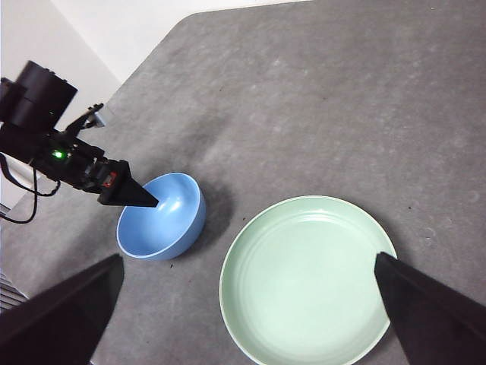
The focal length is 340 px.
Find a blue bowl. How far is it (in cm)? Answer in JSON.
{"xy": [159, 232], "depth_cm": 51.0}
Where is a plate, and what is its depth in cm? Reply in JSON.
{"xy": [301, 302], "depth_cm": 37.4}
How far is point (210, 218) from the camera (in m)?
0.498
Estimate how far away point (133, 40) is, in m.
1.092
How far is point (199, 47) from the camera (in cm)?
82.1
